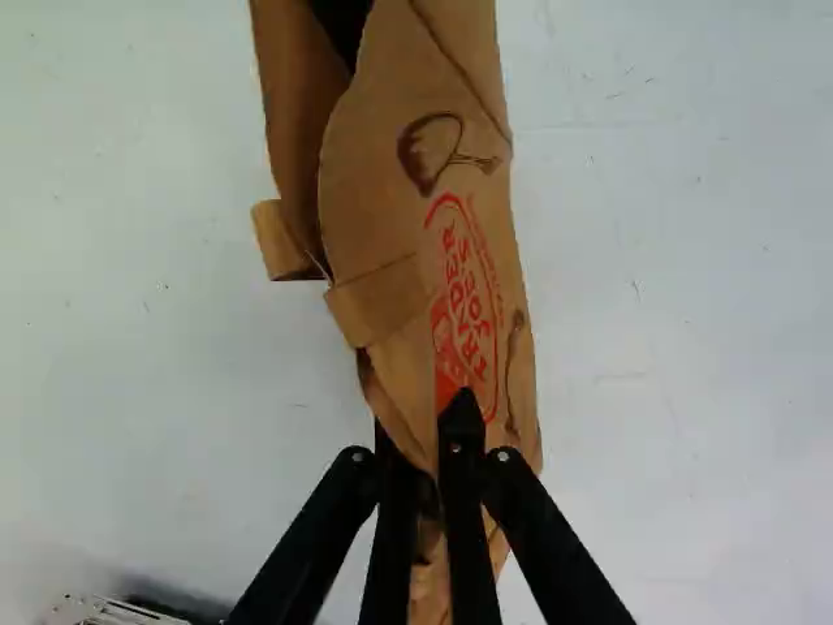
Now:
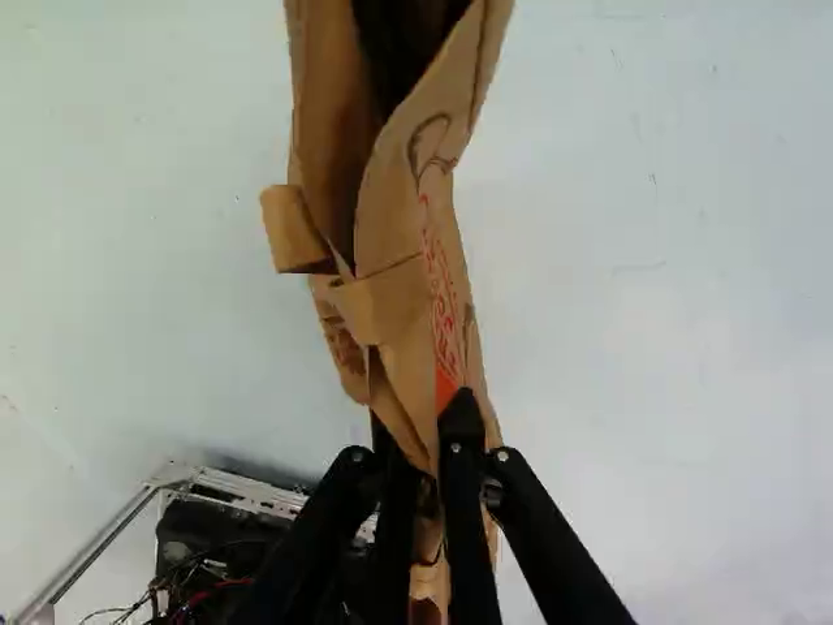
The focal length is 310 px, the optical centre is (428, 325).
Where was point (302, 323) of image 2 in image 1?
[237, 432]
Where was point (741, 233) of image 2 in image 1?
[727, 345]
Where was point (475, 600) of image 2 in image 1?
on the gripper
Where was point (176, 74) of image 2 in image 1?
[101, 152]
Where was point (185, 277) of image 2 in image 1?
[96, 376]
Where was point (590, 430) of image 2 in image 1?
hidden
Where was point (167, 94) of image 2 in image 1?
[89, 172]
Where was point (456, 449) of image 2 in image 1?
on the gripper
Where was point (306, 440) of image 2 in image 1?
[236, 565]
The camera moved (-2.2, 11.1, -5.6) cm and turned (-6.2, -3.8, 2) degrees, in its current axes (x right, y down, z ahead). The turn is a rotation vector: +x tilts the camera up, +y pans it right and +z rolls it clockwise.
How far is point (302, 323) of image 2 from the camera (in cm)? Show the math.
In image 1: (237, 432)
Lens distortion: small
With the camera's turn undone = (237, 432) rotated by (6.2, 3.8, -2) degrees = (273, 398)
Disparity in y = 398 − 323 = 75 px
Pixels from centre = 398 − 325 = 73 px
Depth = (focal length × move down − pixels from centre × move ahead) / disparity = (310 × 11.1 − 73 × (-5.6)) / 75 = (3441 − (-408.8)) / 75 = 3849.8 / 75 = 51.3 cm
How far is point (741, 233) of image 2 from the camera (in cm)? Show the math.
In image 1: (727, 345)
Lens distortion: too large to triangulate
Depth ≈ 47.3 cm
